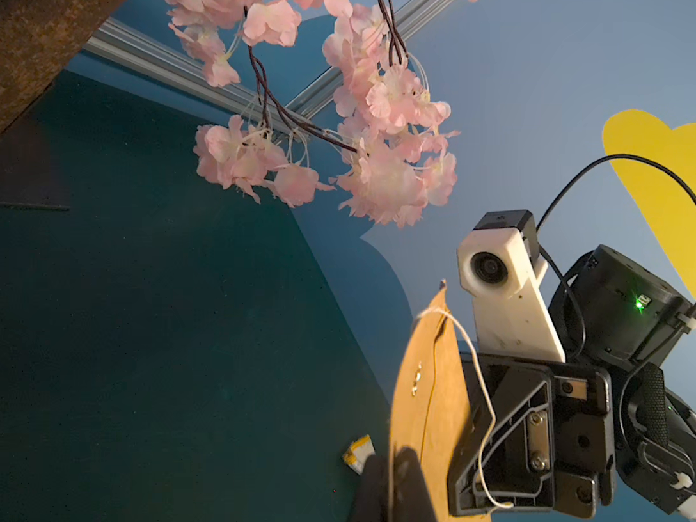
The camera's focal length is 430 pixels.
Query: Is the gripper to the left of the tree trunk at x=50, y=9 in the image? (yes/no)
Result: No
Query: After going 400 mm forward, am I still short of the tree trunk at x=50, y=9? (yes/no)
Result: No
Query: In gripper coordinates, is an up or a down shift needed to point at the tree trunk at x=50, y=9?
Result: Up
